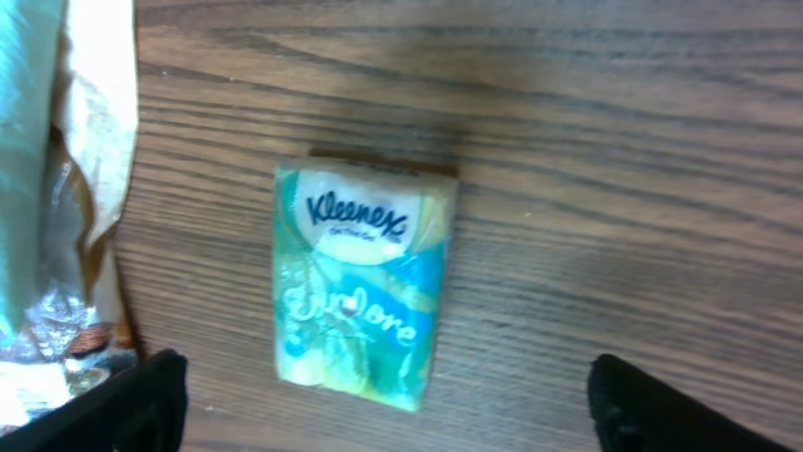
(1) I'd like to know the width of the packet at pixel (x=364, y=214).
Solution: Roughly 5.1 centimetres.
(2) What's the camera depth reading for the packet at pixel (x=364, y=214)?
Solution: Roughly 11.2 centimetres.
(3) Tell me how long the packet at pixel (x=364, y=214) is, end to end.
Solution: Roughly 7.4 centimetres.
